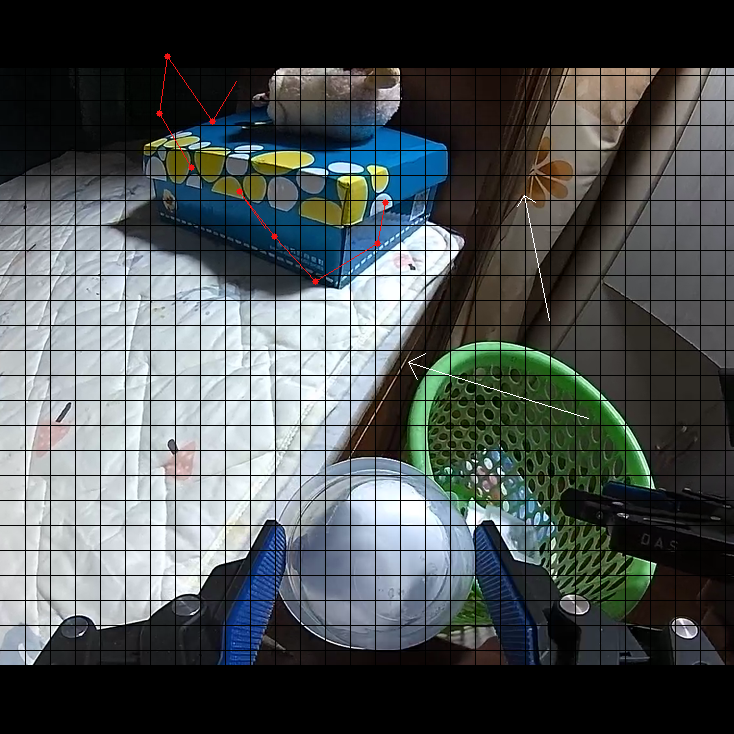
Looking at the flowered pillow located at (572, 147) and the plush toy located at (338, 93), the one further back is the flowered pillow.
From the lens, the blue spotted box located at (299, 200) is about 0.240 m away.
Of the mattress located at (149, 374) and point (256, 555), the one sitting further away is the mattress located at (149, 374).
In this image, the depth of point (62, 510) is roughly 0.153 m.
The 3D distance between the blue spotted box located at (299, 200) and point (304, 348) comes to 0.096 m.
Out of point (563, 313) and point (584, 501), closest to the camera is point (584, 501).
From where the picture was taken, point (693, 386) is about 0.564 m away.
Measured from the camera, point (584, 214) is 0.683 m away.
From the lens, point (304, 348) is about 0.245 m away.
